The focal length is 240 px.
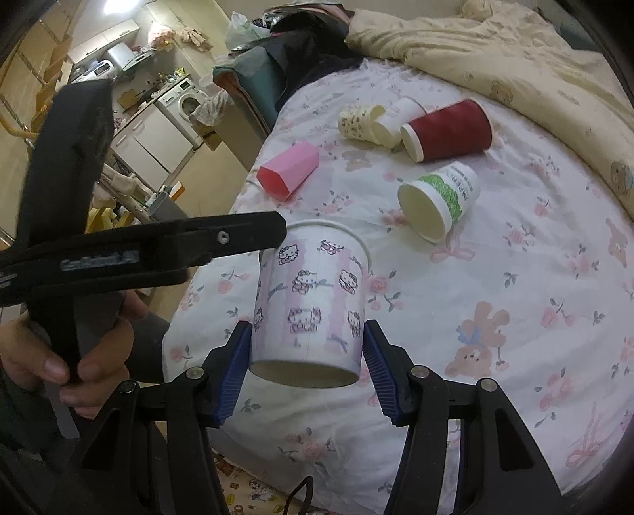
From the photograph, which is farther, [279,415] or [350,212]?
[350,212]

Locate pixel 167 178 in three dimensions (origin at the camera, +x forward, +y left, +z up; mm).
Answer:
(2158, 1472, 903)

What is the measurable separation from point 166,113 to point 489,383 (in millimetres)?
2958

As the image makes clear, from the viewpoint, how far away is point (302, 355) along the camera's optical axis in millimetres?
92

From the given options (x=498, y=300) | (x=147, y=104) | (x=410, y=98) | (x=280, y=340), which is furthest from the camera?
(x=147, y=104)

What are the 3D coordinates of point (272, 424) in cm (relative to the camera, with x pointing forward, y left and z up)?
(19.2, 3.3, -15.1)

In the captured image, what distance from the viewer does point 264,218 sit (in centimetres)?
11.7

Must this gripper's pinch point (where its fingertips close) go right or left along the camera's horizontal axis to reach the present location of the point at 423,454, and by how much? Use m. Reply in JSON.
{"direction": "right", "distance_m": 0.028}

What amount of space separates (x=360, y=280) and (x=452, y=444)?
163mm

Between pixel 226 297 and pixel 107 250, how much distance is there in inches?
9.50

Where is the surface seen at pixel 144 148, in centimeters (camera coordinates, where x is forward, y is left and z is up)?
(183.7, 162.8, 114.8)

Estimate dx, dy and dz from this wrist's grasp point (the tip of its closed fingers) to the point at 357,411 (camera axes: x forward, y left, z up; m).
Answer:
(0.051, -0.042, -0.091)

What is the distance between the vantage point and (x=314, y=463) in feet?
0.531

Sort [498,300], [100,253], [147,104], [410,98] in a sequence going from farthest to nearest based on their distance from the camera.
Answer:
[147,104] → [410,98] → [498,300] → [100,253]

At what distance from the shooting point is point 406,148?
0.316 m

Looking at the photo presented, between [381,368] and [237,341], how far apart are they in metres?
0.060

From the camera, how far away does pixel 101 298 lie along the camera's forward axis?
0.094 metres

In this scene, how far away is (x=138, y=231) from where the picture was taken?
7.1cm

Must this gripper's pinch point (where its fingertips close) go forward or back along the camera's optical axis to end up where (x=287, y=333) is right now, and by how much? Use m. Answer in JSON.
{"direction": "back", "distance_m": 0.033}

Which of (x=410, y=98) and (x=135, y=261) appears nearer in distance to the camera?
(x=135, y=261)

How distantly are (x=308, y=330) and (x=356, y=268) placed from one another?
4.0 cm

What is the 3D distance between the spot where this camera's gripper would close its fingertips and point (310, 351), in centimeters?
3.7

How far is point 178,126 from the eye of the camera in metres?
2.106

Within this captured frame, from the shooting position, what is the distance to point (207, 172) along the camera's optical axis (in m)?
1.797

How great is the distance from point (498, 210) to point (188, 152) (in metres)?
2.882

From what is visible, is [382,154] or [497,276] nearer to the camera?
[497,276]

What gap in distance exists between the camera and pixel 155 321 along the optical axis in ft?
1.061
